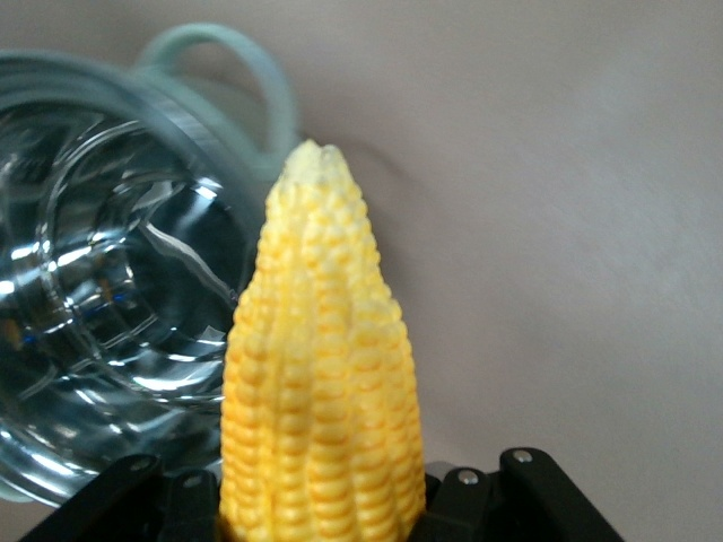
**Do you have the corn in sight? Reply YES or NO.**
YES

